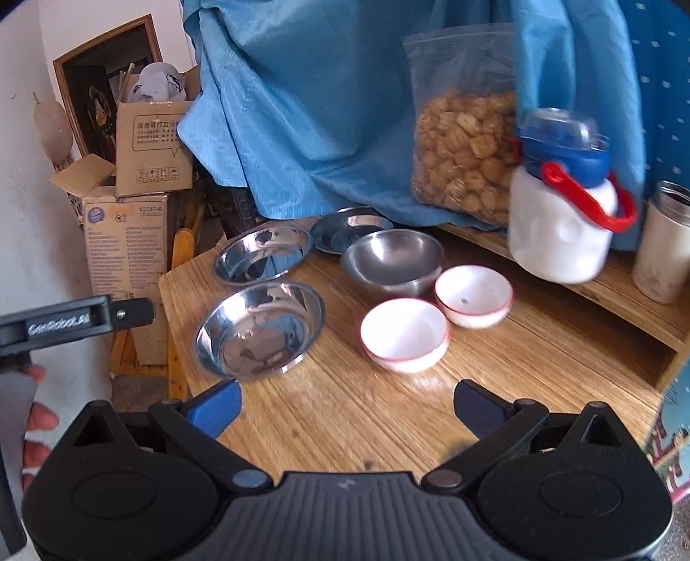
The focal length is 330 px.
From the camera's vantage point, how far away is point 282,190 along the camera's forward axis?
0.638 meters

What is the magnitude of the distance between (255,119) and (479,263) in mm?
470

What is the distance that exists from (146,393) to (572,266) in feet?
5.323

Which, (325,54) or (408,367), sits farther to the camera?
(325,54)

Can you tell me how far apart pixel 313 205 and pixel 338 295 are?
11.03 inches

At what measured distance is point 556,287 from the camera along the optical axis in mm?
365

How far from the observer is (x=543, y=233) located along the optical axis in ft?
0.839

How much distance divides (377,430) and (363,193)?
1.237 ft

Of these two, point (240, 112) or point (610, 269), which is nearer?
point (610, 269)

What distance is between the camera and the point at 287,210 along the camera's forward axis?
0.652 metres

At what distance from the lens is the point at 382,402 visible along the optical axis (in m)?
0.292

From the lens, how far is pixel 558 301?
13.63 inches

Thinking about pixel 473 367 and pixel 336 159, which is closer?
pixel 473 367

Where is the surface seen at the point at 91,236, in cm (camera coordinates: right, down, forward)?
(-56.2, -10.7, 57.5)

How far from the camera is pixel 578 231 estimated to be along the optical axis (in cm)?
23.1

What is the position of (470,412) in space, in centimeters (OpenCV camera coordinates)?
(4.5, 4.6, 10.6)

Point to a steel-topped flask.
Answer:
(669, 250)

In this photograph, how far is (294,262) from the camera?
1.669 ft
